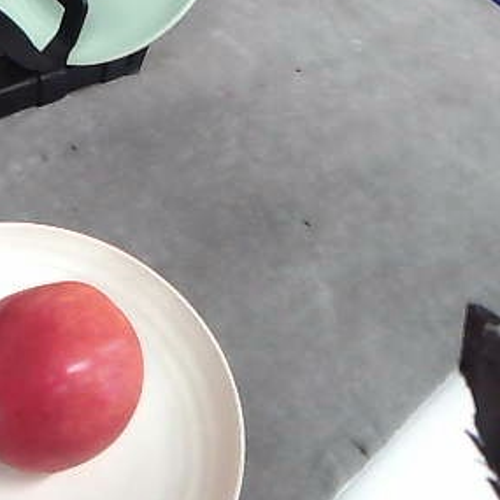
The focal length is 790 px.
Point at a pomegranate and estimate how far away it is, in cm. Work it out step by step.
Pixel: (51, 374)
Endpoints: (11, 294), (92, 456)
Size in pixels = sqrt((92 - 11)^2 + (456 - 294)^2) = 181 px
Actual size ≈ 7.5 cm
Depth = focal length * actual size / size in pixels = 790 * 7.5 / 181 = 32.7 cm
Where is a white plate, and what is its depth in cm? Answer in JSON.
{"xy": [181, 371], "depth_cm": 41.6}
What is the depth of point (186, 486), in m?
0.371
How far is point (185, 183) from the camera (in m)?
0.539
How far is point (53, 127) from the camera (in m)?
0.538
